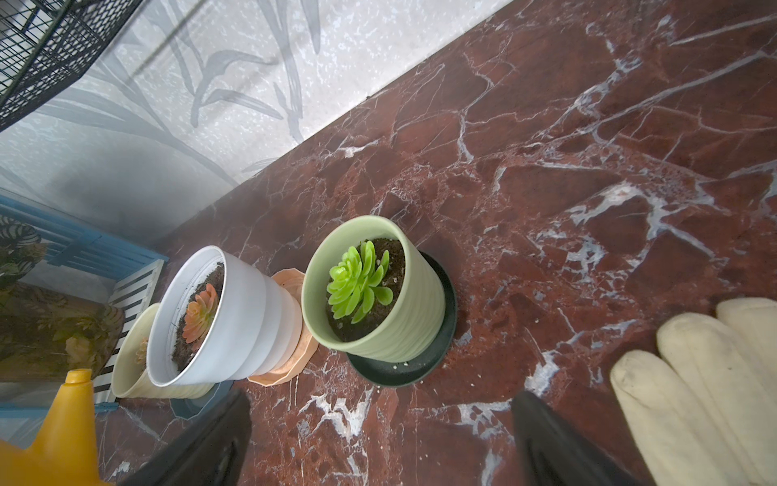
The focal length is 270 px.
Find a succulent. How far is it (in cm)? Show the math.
Pixel: (354, 287)
Edge pixels: (355, 248), (362, 319)
Span in the image = sqrt((362 - 355)^2 + (319 - 248)^2) = 71 px
Real span ≈ 5.5 cm
Distance = focal length * real span / span in the image = 270 * 5.5 / 71 = 20.9 cm
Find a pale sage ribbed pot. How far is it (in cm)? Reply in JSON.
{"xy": [408, 328], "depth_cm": 20.2}
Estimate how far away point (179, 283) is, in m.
0.32
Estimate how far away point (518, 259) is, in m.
0.25
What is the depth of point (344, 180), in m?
0.42
